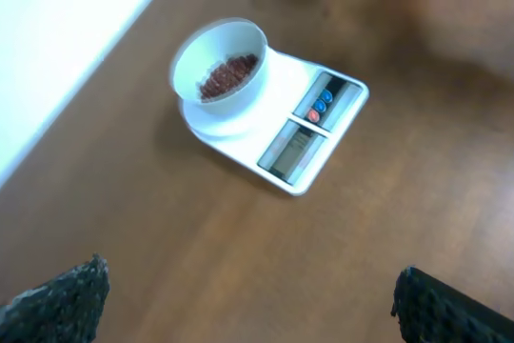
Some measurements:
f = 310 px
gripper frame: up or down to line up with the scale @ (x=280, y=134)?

Down

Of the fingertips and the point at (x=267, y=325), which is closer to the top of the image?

The fingertips

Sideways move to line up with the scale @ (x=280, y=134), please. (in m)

0.027 metres right

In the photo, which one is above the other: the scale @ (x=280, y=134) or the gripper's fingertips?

The scale @ (x=280, y=134)

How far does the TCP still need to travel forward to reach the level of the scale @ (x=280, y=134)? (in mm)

Approximately 269 millimetres

